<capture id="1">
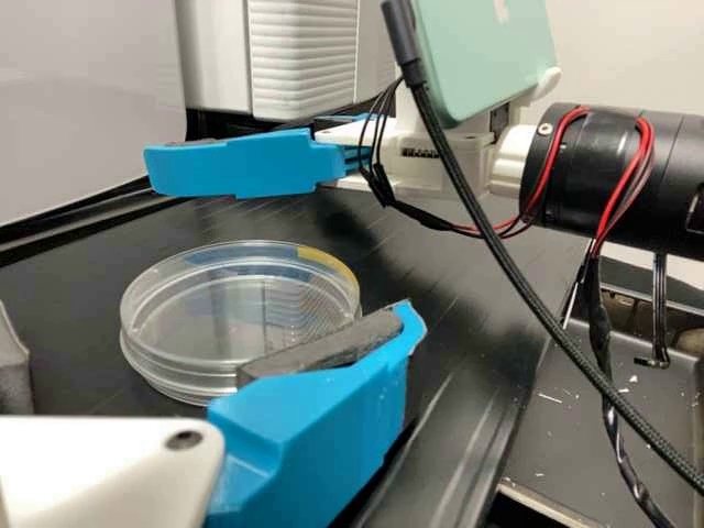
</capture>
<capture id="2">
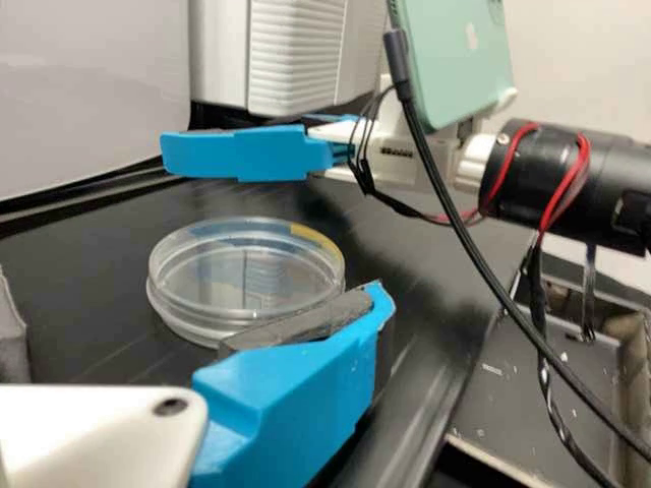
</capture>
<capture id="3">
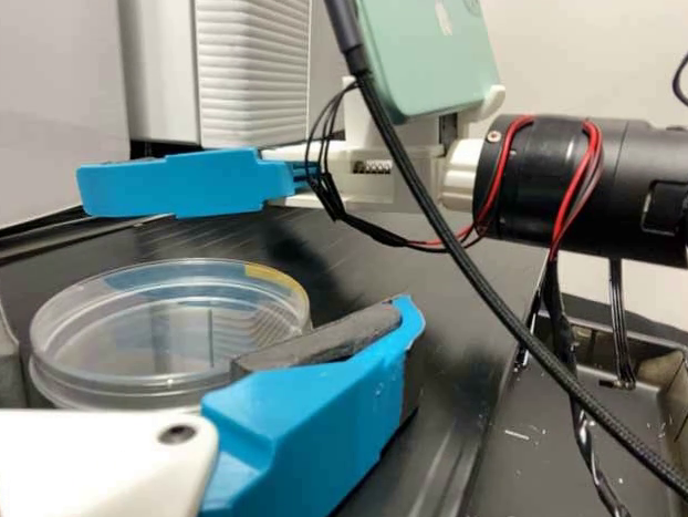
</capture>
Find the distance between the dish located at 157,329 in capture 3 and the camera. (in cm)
Roughly 20.2 centimeters.
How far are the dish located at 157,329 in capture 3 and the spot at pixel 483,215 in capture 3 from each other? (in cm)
About 14.5 centimeters, straight-line.
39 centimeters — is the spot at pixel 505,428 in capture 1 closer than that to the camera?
Yes
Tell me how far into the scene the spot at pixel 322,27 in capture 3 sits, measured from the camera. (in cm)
Its depth is about 62.1 centimeters.
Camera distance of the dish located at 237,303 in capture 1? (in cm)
The dish located at 237,303 in capture 1 sits about 22.6 centimeters away.
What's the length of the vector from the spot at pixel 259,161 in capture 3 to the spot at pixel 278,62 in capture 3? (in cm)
About 28.0 centimeters.
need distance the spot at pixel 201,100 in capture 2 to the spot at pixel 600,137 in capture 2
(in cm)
It's about 41.0 centimeters.
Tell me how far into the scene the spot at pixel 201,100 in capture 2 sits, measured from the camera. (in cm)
It's about 51.7 centimeters away.
